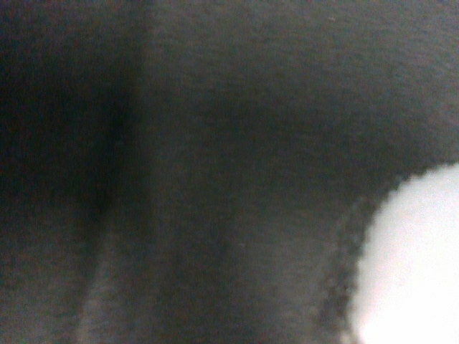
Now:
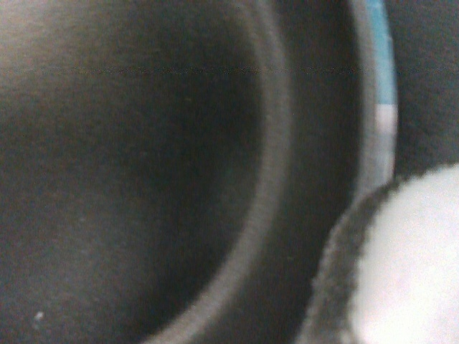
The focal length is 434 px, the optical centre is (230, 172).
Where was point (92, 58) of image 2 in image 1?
out of view
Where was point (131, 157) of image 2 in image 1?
out of view
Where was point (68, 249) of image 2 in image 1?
out of view
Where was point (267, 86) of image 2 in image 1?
out of view
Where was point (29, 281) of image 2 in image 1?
out of view
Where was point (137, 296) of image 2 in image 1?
out of view
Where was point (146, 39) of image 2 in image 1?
out of view
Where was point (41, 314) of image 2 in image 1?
out of view
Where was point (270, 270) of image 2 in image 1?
out of view
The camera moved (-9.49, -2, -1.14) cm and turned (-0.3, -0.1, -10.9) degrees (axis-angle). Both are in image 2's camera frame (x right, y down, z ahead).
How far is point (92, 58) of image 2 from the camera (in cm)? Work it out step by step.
In image 1: out of view, so can't triangulate
Estimated depth ≈ 14.7 cm
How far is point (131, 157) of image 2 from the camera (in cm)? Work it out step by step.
In image 1: out of view, so can't triangulate
Estimated depth ≈ 14.8 cm
